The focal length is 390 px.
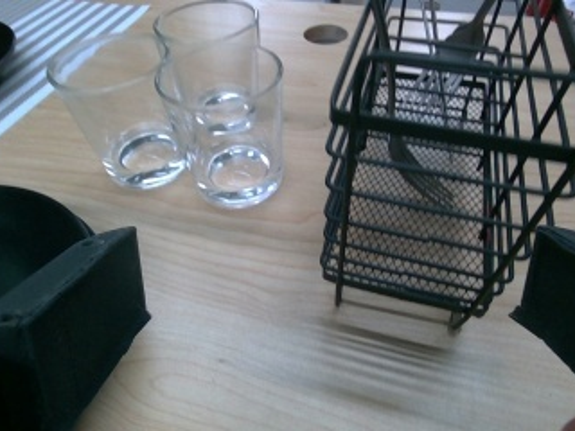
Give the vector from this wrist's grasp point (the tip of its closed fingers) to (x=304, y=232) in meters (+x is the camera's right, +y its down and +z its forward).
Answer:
(-0.001, 0.005, 0.141)

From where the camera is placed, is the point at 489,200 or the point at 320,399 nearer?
the point at 320,399

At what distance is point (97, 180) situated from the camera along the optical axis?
11.64 inches

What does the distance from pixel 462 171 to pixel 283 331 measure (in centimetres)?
17.0

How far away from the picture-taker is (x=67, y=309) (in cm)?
6.2

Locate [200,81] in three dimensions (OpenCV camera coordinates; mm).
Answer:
(-58, -90, 263)

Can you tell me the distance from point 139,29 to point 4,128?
7.79 inches

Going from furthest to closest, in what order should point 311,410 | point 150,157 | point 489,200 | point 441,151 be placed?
point 441,151
point 150,157
point 489,200
point 311,410

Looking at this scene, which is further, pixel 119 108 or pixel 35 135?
pixel 35 135

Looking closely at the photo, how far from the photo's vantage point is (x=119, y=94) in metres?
0.225

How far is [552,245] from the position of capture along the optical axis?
2.91 inches

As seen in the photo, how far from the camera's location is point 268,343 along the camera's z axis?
0.206m

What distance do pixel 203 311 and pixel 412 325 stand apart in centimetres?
11.5

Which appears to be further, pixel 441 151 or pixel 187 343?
pixel 441 151

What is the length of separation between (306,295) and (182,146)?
0.118 meters

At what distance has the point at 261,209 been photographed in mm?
268

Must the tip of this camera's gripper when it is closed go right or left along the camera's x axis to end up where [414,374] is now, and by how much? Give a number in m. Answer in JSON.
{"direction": "right", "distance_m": 0.051}

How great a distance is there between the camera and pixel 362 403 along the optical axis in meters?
0.184

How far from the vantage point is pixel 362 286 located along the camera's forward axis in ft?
0.629

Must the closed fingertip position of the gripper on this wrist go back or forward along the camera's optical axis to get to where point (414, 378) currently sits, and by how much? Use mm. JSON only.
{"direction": "forward", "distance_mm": 78}

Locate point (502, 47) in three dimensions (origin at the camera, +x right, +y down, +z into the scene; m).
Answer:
(0.222, -0.174, 0.394)

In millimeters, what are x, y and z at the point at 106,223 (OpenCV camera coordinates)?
(-122, 5, 267)

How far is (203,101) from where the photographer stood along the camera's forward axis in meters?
0.274

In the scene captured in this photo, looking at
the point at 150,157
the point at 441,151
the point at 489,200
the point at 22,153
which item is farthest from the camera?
the point at 22,153

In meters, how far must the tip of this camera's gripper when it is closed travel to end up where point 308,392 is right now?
0.111

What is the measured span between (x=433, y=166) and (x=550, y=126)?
11.8cm

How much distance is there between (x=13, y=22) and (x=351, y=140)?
22.04 inches
